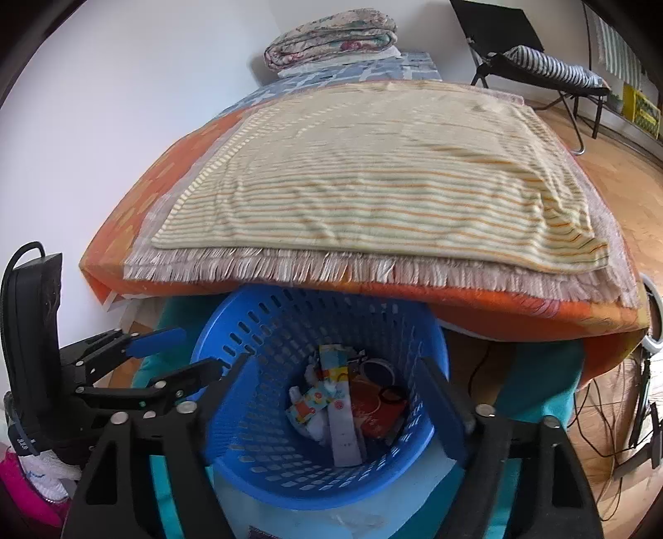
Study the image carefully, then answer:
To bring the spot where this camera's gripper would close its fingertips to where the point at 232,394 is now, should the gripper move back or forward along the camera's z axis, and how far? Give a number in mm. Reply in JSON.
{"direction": "back", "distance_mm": 45}

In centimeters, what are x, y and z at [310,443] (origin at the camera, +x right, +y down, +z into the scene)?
(-3.6, 24.8, 35.2)

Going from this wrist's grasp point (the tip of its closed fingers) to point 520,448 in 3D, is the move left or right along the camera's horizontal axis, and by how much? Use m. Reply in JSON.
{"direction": "right", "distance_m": 0.059}

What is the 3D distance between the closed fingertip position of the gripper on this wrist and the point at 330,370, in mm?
274

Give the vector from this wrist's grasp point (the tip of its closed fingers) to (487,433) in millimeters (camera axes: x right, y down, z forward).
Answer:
(44, 6, -73)

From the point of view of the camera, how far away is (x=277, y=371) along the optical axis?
1.252 ft

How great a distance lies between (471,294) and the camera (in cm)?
15.7

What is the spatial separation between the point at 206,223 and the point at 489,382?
497mm

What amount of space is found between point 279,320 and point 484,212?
277 millimetres

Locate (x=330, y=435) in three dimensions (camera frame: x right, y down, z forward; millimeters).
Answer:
(-4, 226, 345)

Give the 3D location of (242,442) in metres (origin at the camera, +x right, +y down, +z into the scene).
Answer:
(-0.100, 0.169, 0.231)

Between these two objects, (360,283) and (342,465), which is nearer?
(360,283)

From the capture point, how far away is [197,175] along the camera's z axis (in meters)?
0.350

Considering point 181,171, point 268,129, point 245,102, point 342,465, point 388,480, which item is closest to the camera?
point 388,480

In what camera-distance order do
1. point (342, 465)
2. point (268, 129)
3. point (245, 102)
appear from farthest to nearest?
point (245, 102)
point (268, 129)
point (342, 465)

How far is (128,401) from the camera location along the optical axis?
9.3 cm

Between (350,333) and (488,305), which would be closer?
(488,305)

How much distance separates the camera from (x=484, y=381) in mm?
372

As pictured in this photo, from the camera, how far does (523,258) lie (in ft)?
0.491

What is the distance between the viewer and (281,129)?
35.9 cm

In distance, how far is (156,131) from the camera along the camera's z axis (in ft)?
2.244

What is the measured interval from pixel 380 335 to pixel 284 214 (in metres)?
0.210

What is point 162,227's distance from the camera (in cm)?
29.5

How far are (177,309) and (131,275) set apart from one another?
168 mm

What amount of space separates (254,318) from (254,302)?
0.078 feet

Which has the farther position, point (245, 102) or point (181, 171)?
point (245, 102)

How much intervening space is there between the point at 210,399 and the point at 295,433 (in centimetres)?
35.7
